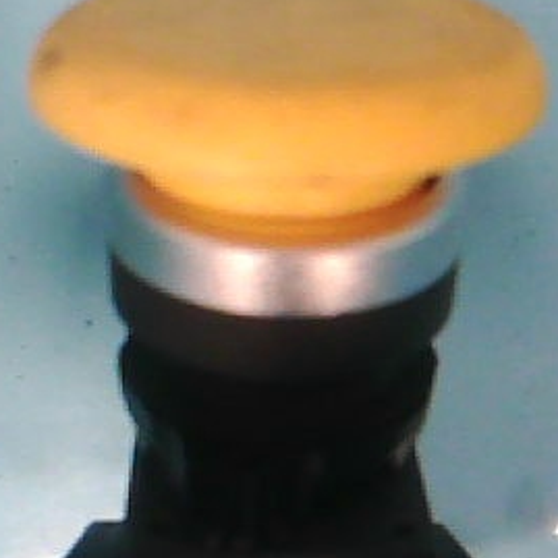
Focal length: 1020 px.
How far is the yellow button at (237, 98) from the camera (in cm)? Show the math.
Physical size ≈ 4.3 cm
Edge pixels: (32, 98), (544, 98)
Size in the image = 544 − 32 = 512 px
Distance = focal length × physical size ÷ size in the image = 1020 × 4.3 ÷ 512 = 8.6 cm
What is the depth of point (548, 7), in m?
0.14
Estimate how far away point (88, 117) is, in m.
0.08
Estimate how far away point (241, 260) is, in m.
0.08
